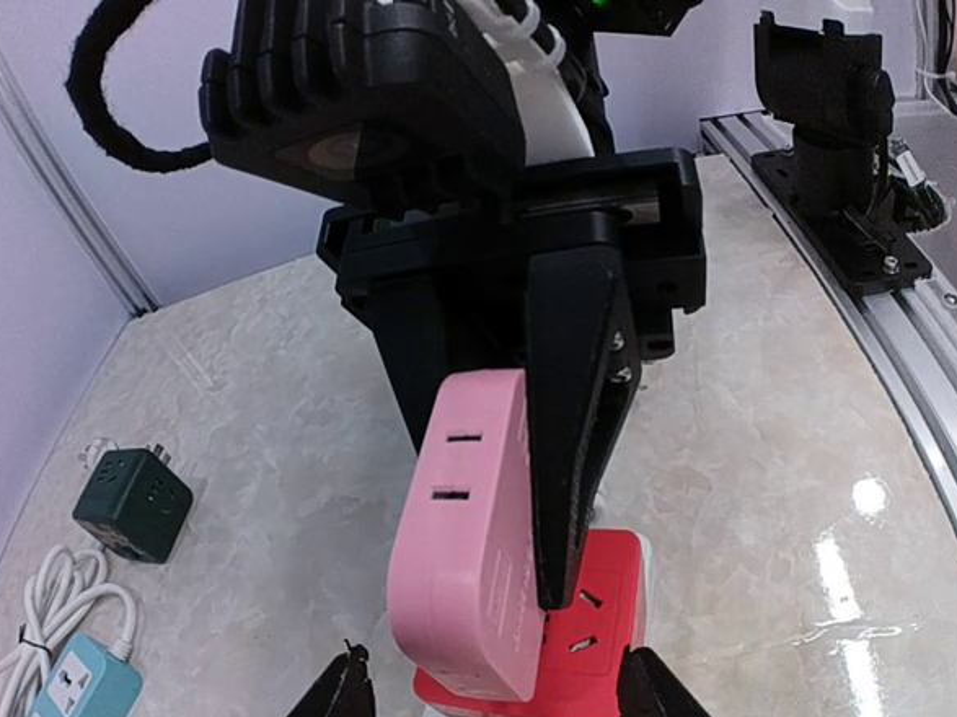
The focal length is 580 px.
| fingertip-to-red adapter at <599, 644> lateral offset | 29 mm right |
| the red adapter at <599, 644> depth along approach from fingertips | 35 mm |
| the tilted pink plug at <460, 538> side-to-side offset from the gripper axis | 5 mm left |
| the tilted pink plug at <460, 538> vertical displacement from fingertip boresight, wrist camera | 25 mm up |
